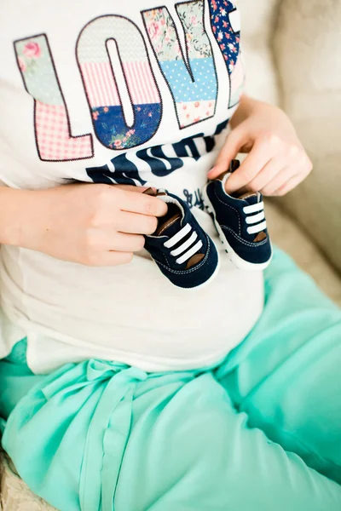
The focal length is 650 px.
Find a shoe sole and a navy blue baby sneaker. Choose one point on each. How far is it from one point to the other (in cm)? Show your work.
Shoe sole: at (228, 246), depth ~ 62.4 cm
Navy blue baby sneaker: at (239, 223), depth ~ 60.7 cm
Difference in the image plane ~ 2.3 cm
Depth difference = 62.4 - 60.7 = 1.7 cm
Straight-line distance = sqrt(difference in the image plane**2 + depth difference**2) = sqrt(2.3**2 + 1.7**2) = 2.9 cm
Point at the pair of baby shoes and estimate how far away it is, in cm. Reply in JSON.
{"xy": [198, 247], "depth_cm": 58.0}
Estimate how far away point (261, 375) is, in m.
0.634
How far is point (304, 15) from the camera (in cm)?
72.9
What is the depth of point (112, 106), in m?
0.550
